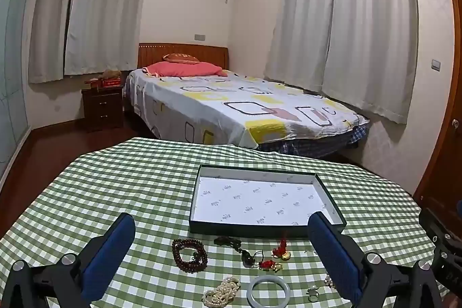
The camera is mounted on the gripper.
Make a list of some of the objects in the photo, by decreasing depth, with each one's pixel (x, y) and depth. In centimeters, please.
1. red pillow: [181, 58]; 223.4 cm
2. red pillow: [163, 69]; 209.3 cm
3. brown wooden nightstand: [103, 107]; 193.5 cm
4. bed: [261, 114]; 94.1 cm
5. black white shallow box: [234, 201]; 47.7 cm
6. black cord necklace: [248, 261]; 32.8 cm
7. dark red bead bracelet: [198, 263]; 31.4 cm
8. silver ring: [313, 293]; 26.8 cm

